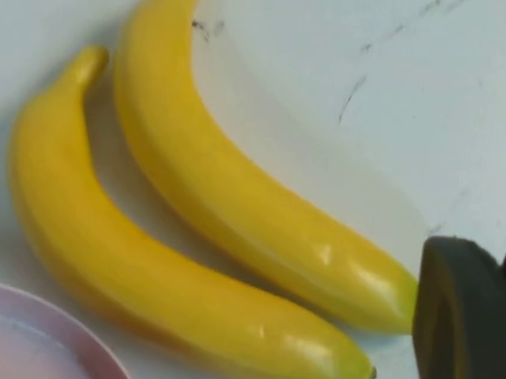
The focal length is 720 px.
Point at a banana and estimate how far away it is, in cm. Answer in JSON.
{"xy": [288, 240], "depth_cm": 27.2}
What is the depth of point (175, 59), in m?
0.293
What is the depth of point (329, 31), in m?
0.326
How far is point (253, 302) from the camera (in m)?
0.270
